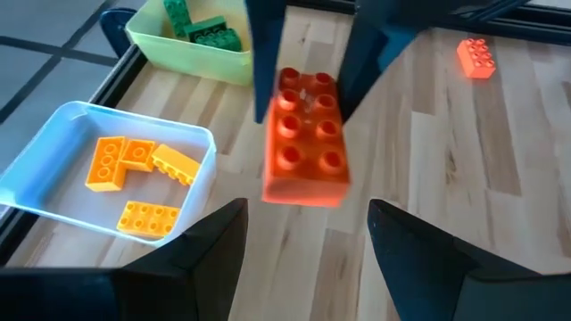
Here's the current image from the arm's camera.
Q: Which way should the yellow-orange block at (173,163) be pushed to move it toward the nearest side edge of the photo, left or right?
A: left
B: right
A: A
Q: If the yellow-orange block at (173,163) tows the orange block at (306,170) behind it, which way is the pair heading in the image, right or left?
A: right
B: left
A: B
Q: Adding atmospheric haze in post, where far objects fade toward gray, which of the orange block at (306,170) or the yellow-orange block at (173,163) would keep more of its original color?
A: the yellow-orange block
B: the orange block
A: B
